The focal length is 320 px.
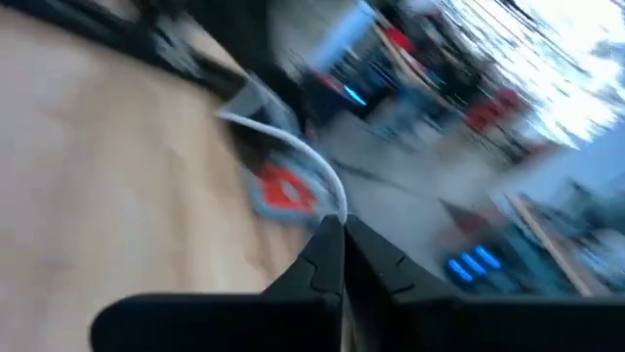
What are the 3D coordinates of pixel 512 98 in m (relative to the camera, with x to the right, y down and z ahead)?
(2.241, -0.846, 3.464)

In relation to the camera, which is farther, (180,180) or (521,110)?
(521,110)

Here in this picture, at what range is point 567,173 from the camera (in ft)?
10.25

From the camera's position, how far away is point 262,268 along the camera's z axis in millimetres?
398

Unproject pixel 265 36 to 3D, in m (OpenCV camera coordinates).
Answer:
(-0.032, -0.096, 0.219)

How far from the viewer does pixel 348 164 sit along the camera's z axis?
2725 mm

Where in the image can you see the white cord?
(340,195)

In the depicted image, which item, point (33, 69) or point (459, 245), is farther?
point (459, 245)

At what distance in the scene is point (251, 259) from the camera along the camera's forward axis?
0.40m

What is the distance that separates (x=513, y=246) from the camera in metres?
2.76

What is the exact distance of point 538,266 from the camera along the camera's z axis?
2.67 m

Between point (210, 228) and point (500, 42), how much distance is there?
4036mm

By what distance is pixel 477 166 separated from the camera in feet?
11.97

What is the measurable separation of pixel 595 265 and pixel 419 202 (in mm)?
1459

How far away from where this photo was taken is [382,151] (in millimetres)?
3538

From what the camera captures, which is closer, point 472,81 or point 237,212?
point 237,212

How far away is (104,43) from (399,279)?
0.54 meters

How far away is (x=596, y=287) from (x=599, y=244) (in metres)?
0.39
